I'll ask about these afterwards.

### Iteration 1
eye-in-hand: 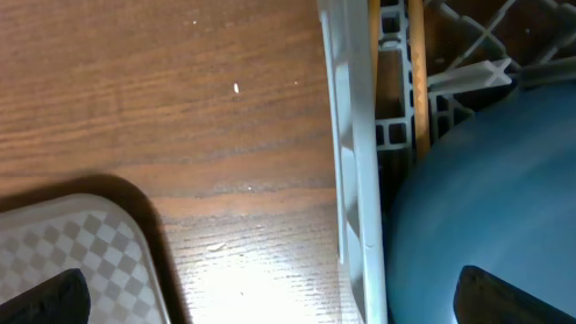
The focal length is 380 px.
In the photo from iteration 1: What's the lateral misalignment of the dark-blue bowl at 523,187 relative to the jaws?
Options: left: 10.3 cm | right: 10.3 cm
right: 10.3 cm


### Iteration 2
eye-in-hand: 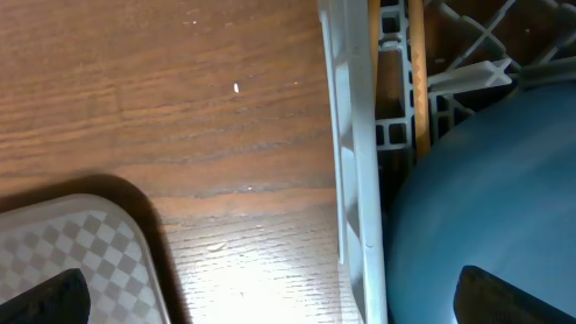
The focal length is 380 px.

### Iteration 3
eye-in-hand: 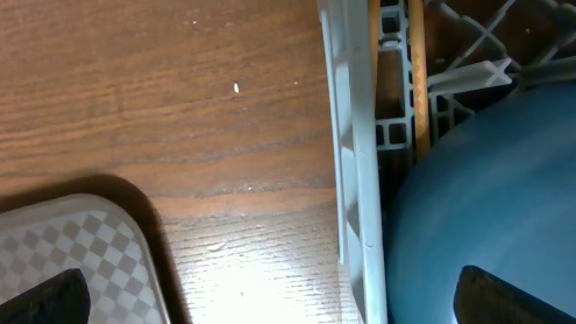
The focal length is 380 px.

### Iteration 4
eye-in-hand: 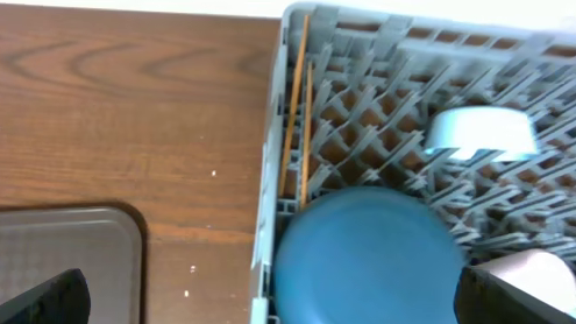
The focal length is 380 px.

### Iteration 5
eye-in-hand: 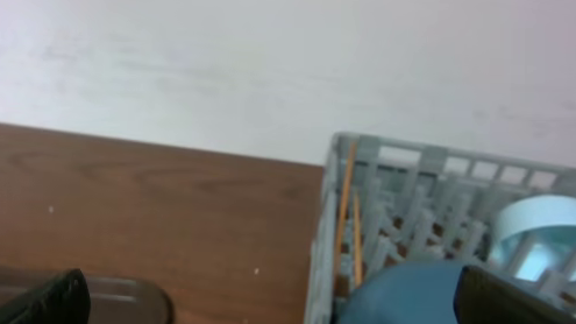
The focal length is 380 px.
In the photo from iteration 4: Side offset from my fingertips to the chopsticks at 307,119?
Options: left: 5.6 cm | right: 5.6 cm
right: 5.6 cm

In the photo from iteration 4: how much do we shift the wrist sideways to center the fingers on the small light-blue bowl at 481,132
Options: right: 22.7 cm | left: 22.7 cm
right: 22.7 cm

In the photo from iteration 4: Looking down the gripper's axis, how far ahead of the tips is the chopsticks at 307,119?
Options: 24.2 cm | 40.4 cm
40.4 cm

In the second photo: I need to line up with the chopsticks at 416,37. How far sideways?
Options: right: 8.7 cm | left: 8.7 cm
right: 8.7 cm

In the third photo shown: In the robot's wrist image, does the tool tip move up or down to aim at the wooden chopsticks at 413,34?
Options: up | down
up

